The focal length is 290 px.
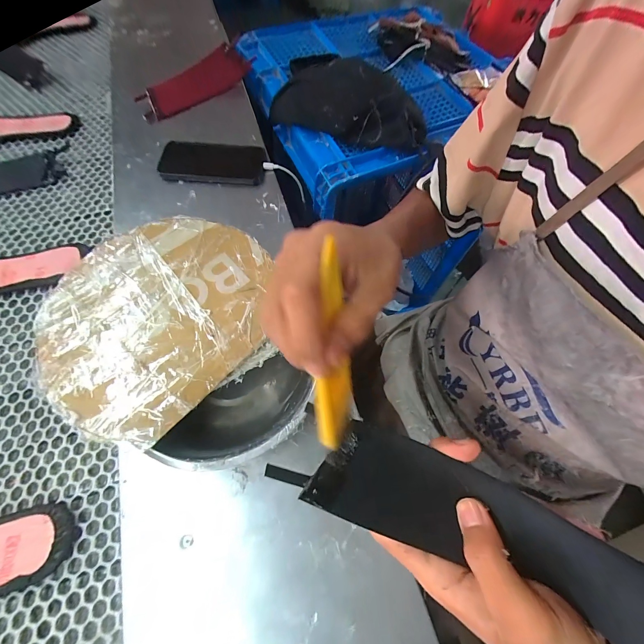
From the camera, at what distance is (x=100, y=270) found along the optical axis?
0.294 m

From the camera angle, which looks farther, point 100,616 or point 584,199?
point 100,616

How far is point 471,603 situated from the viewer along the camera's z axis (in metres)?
0.163

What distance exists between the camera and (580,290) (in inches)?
7.74

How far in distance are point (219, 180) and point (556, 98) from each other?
405 mm

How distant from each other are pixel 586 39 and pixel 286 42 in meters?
0.646

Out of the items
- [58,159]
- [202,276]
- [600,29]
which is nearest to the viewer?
[600,29]

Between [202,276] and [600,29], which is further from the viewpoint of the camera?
[202,276]

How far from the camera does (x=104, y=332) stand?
0.268 metres

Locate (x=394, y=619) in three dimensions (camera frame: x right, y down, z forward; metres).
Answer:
(0.060, 0.247, 0.242)

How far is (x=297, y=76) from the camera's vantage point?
50.7cm

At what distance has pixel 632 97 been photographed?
0.160 meters

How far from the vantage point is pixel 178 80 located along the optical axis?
0.558 metres

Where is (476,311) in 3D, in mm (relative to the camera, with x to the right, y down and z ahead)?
(174, -12, 328)

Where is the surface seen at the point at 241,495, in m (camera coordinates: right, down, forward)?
(-0.078, 0.168, 0.281)

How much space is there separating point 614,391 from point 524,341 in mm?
73

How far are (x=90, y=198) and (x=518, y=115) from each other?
1.850 feet

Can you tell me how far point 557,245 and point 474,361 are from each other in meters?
0.172

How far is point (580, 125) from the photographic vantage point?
0.188 metres

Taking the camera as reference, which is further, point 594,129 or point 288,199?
point 288,199

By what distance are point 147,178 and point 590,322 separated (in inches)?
22.28

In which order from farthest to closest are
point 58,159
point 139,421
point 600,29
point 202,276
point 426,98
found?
point 426,98 > point 58,159 > point 202,276 > point 139,421 > point 600,29

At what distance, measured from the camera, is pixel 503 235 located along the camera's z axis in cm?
28.2
